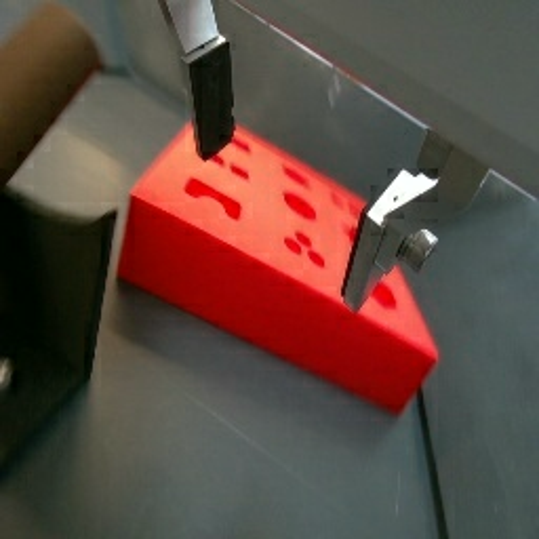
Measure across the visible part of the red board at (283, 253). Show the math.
True span ≈ 22.7 cm
Edges: (139, 181), (423, 323)
Span in pixels = √((423 − 139)² + (323 − 181)²) = 318 px
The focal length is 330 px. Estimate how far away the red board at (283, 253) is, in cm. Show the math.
Distance = focal length × true span ÷ span in pixels = 330 × 22.7 ÷ 318 = 23.6 cm
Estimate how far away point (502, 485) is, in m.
0.20
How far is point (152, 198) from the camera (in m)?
0.21
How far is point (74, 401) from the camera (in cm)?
15.7
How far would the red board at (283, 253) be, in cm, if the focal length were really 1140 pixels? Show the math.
Distance = focal length × true span ÷ span in pixels = 1140 × 22.7 ÷ 318 = 81.4 cm
